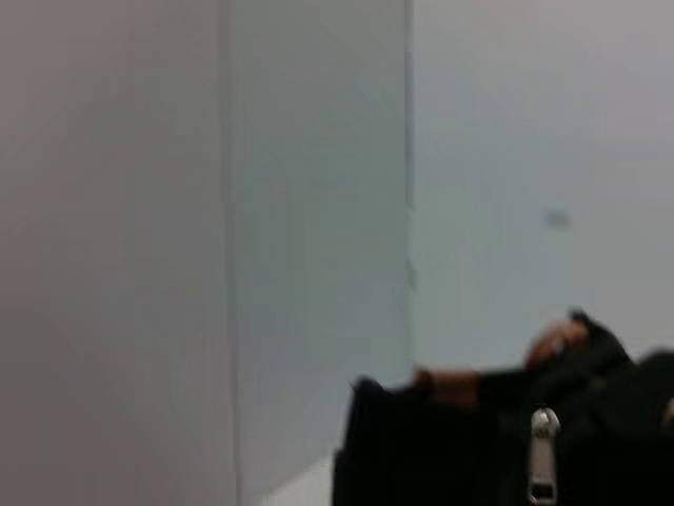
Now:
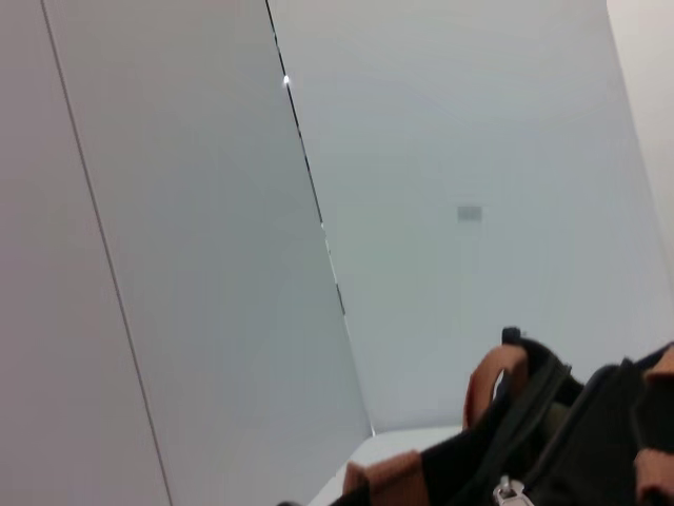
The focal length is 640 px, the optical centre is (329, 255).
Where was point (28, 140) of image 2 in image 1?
[180, 72]
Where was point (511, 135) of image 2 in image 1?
[613, 151]
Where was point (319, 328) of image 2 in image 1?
[387, 299]
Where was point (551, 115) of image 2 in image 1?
[657, 139]
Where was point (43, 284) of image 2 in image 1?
[170, 199]
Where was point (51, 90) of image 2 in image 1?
[205, 32]
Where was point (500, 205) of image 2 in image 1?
[588, 217]
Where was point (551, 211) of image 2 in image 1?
[637, 232]
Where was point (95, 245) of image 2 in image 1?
[215, 175]
